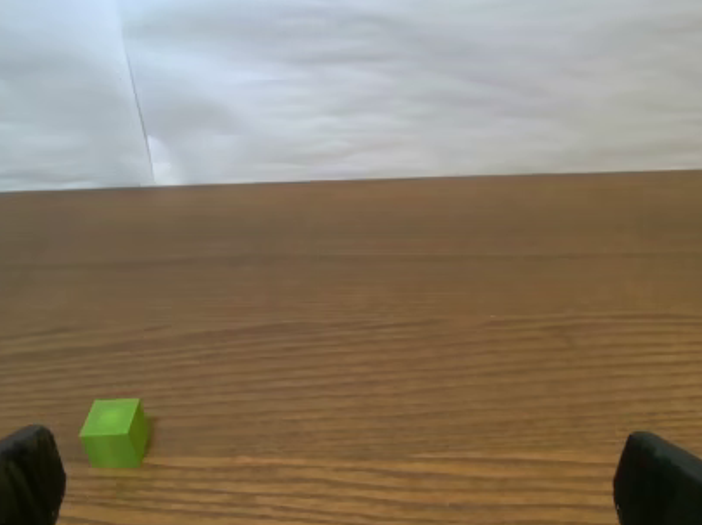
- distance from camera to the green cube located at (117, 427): 0.31 meters
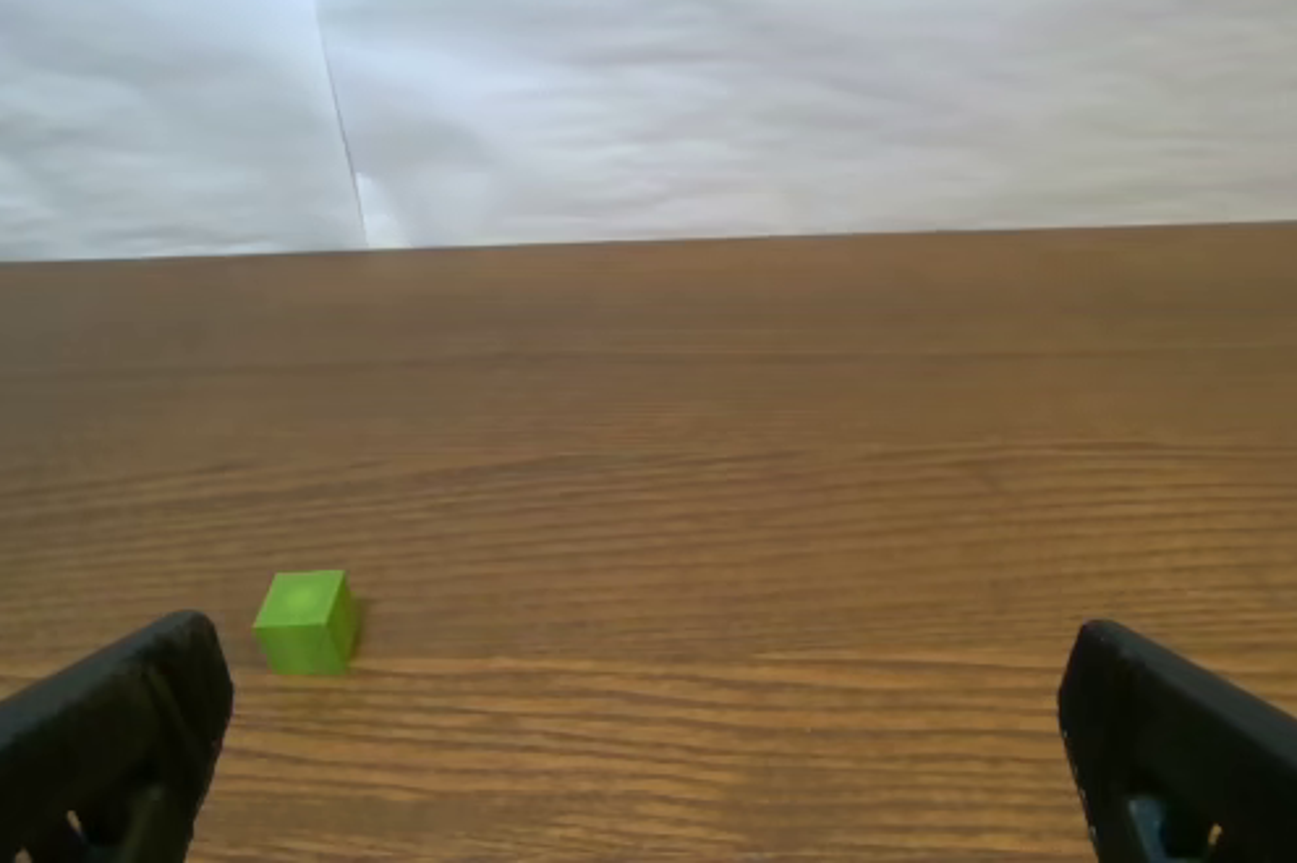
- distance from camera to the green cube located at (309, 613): 0.31 meters
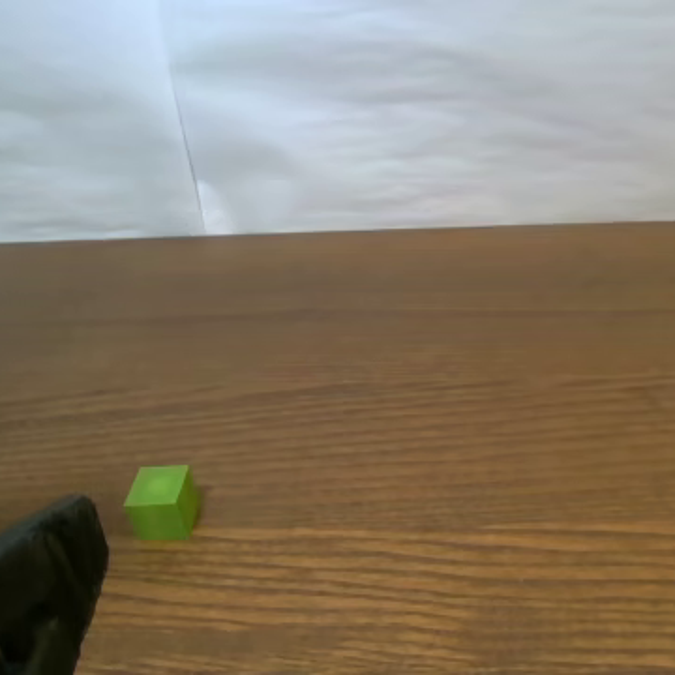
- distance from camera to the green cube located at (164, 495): 0.31 meters
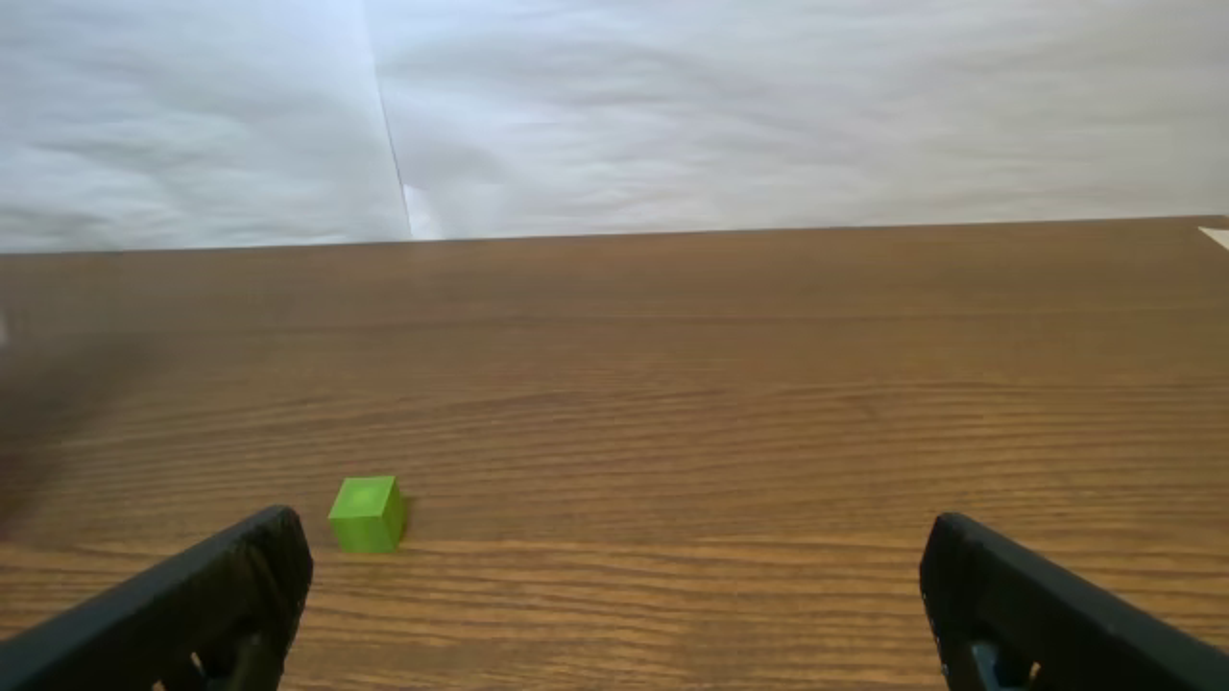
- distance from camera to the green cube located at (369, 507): 0.31 meters
